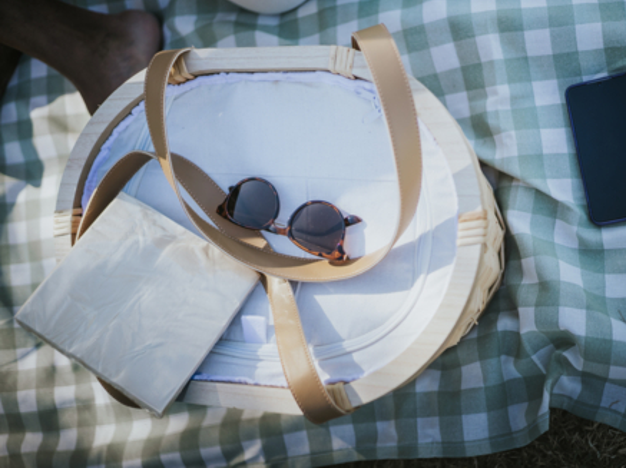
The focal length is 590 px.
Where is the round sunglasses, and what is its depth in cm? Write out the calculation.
Position in the image: (301, 223)
Edges: (227, 196), (344, 238)
Apparent span = sqrt((344 - 227)^2 + (238 - 196)^2) = 124 px
Real span ≈ 11.5 cm
Distance = focal length * real span / apparent span = 590 * 11.5 / 124 = 54.7 cm
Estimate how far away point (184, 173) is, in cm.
56.0
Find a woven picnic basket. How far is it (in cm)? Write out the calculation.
Position in the image: (467, 218)
Edges: (111, 98), (484, 304)
Apparent span = sqrt((484 - 111)^2 + (304 - 98)^2) = 426 px
Real span ≈ 38.8 cm
Distance = focal length * real span / apparent span = 590 * 38.8 / 426 = 53.7 cm
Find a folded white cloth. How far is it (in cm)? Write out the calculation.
Position in the image: (139, 302)
Edges: (19, 319), (254, 285)
Apparent span = sqrt((254 - 19)^2 + (319 - 285)^2) = 237 px
Real span ≈ 21.4 cm
Distance = focal length * real span / apparent span = 590 * 21.4 / 237 = 53.3 cm
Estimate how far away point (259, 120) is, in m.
0.577
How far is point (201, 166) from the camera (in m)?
0.577
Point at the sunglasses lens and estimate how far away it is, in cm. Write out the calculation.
Position in the image: (318, 228)
Edges: (291, 221), (343, 234)
Apparent span = sqrt((343 - 291)^2 + (234 - 221)^2) = 54 px
Real span ≈ 4.8 cm
Distance = focal length * real span / apparent span = 590 * 4.8 / 54 = 52.4 cm
